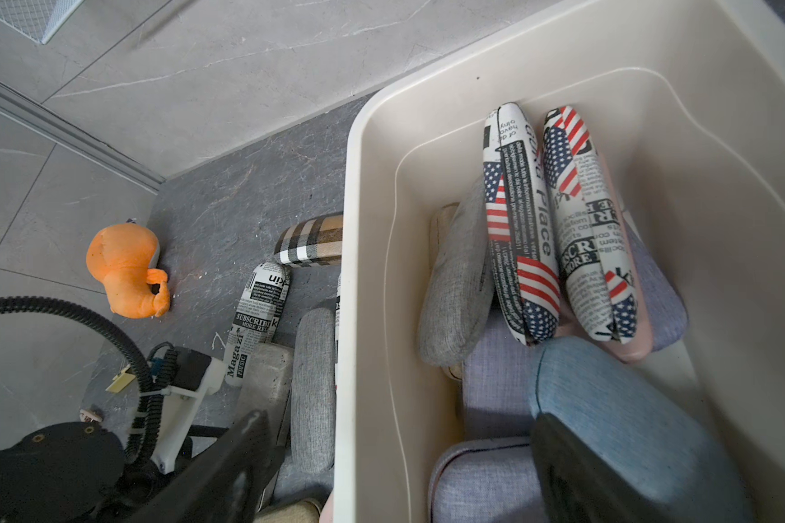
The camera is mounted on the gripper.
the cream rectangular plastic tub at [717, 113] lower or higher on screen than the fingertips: Higher.
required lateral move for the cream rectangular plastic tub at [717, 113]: Right.
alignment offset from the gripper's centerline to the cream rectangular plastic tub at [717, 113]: Right: 166 millimeters and up: 77 millimeters.
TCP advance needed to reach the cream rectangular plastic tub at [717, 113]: 115 millimeters.
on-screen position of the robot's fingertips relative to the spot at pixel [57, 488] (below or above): Above.
